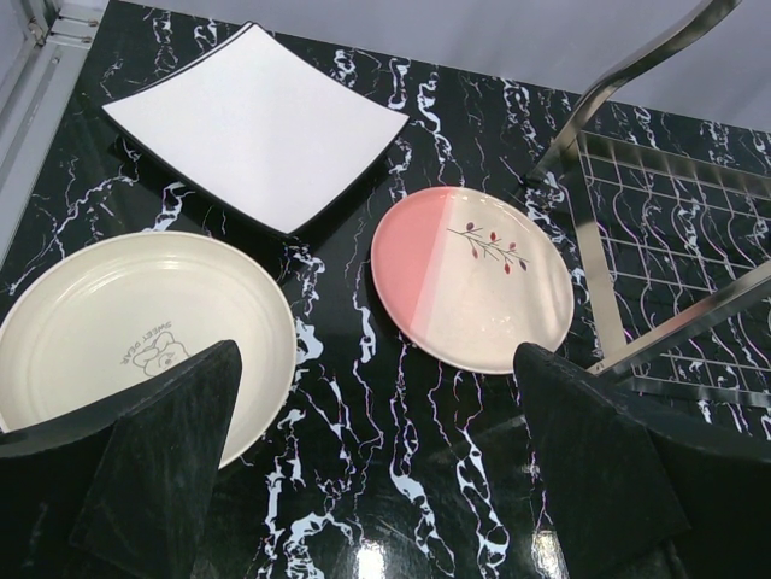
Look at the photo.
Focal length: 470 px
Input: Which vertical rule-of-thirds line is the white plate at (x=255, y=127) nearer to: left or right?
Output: left
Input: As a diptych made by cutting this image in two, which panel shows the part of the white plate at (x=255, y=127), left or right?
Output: left
